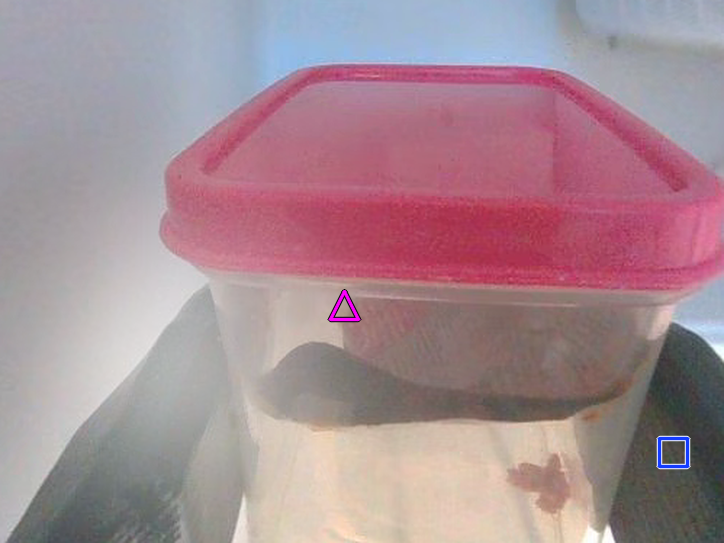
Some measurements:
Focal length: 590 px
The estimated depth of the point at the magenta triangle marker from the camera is 6.2cm.
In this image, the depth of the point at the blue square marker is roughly 6.8cm.
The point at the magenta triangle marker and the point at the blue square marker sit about 4.2cm from each other.
